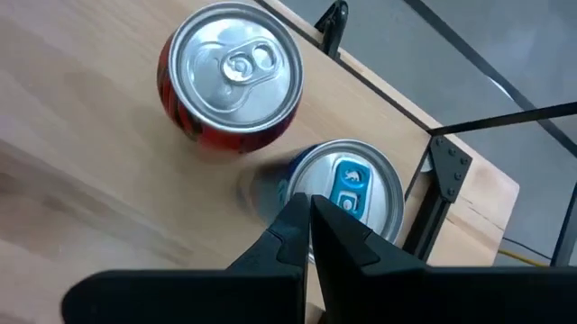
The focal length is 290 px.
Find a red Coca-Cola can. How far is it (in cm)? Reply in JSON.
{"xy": [229, 72], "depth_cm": 11.6}
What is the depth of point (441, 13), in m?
1.44
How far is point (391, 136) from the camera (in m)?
0.28
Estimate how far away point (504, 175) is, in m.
0.38
